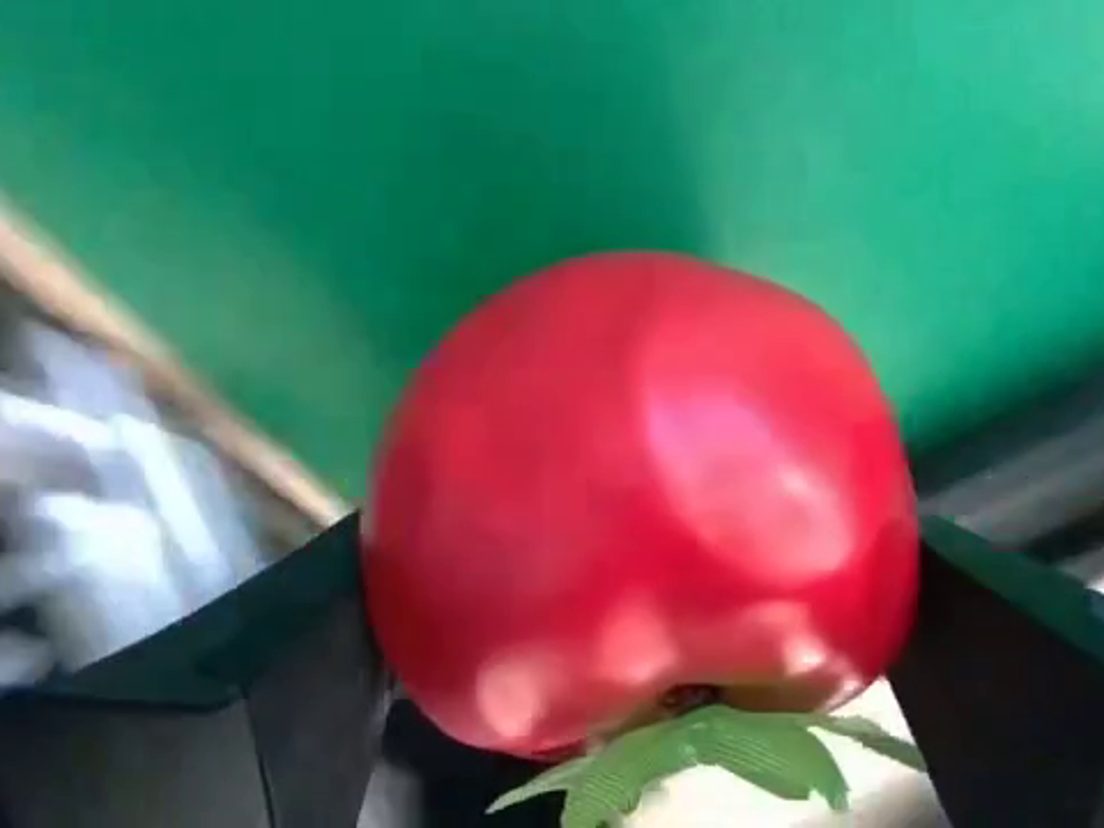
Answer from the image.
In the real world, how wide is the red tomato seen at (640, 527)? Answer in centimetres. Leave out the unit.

6.2

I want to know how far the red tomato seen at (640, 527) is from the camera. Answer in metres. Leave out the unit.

0.073

